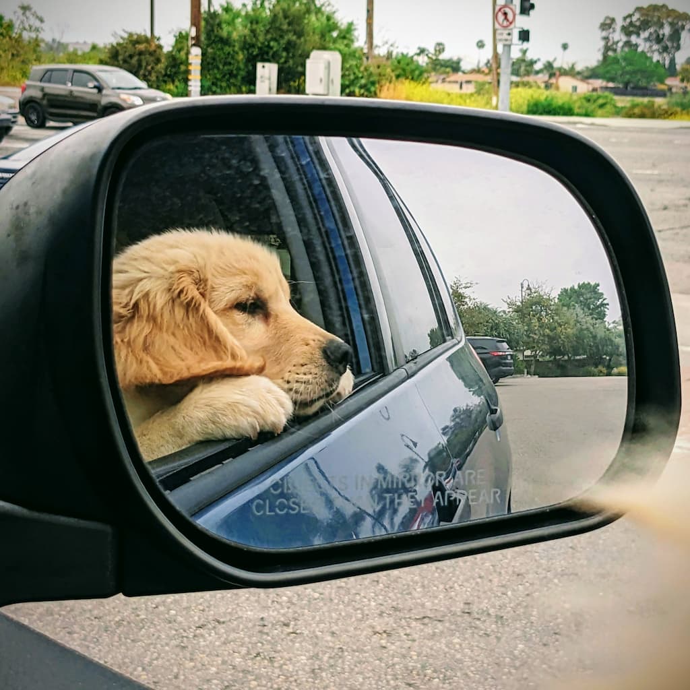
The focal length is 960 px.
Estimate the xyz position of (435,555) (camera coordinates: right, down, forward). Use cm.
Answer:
(13, 31, 140)

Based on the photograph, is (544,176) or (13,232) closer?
(13,232)

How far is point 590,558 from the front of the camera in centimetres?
368

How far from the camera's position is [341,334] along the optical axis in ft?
4.51

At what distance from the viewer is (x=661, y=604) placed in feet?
10.8

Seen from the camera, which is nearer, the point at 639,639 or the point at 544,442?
the point at 544,442

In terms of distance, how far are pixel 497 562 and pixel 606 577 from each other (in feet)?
1.30

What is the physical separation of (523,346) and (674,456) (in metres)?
3.64

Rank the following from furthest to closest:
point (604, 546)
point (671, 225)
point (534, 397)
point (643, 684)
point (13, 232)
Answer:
point (671, 225), point (604, 546), point (643, 684), point (534, 397), point (13, 232)

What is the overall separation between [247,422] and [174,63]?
1467 inches

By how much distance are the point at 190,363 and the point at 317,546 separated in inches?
14.0

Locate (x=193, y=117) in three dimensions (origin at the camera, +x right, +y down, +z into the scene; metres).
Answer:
(-0.21, -0.31, 1.33)

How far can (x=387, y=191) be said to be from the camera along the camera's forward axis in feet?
5.09

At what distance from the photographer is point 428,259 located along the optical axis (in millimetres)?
1506

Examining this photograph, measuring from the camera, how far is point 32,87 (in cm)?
2775

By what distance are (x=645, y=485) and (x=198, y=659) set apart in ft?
5.36

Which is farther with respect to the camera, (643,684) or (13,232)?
(643,684)

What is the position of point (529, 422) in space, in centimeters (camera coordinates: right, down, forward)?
(28, 12, 147)

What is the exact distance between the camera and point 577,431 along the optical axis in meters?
1.57

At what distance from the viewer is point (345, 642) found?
2.96m

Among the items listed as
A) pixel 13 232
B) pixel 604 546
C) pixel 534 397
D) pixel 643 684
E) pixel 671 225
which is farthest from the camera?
pixel 671 225

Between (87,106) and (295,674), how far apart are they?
2650 cm

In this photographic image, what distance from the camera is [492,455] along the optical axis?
1.48 m
